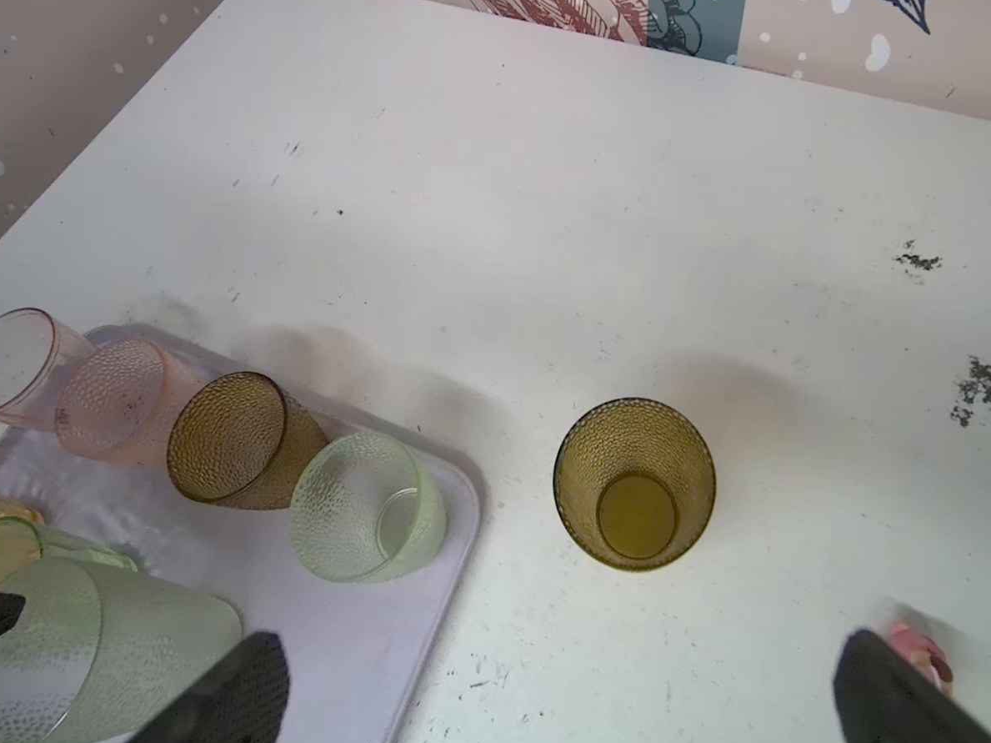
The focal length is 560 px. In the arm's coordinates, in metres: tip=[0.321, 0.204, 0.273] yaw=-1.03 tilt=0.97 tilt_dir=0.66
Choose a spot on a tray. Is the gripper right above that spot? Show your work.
Tray: pixel (356, 632)
Spot straight below the gripper: (630, 661)
Gap right in the image ≈ -0.167 m
Gap up in the image ≈ 0.015 m
Image right, in the arm's axes = (cos(yaw), sin(yaw)) = (cos(-1.03), sin(-1.03)) = (0.515, -0.857)
Image up, in the arm's axes = (-sin(yaw), cos(yaw)) = (0.857, 0.515)
Move = gap right * image right + gap up * image up = -0.167 * (0.515, -0.857) + 0.015 * (0.857, 0.515) = (-0.073, 0.151) m
Goal = tip + move = (0.321, 0.204) + (-0.073, 0.151) = (0.248, 0.355) m
Distance to move = sqrt((-0.073)^2 + 0.151^2) = 0.168 m
Lined up (within 0.02 m)? 0.168 >= 0.02, so no
